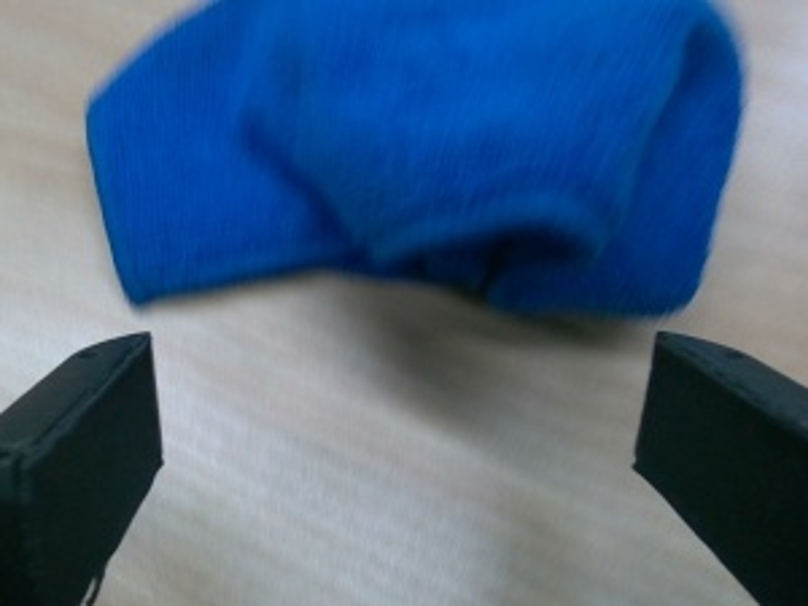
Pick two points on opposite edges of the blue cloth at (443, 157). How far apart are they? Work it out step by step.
True span ≈ 20.4 cm
Opposite edges: (92, 157), (731, 157)
Span in the image = 731 - 92 = 639 px
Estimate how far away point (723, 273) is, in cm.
19.4
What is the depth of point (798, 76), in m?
0.233
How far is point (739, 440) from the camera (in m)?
0.076
